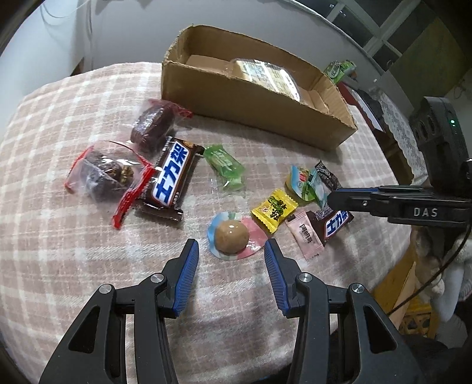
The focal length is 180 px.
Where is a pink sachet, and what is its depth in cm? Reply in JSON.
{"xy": [300, 227], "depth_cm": 16.6}
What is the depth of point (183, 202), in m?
0.148
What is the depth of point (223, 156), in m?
0.173
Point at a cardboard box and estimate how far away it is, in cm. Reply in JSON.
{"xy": [199, 79], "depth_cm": 13.9}
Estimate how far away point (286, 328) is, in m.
0.130
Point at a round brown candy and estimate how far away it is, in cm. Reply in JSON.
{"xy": [232, 234], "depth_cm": 13.6}
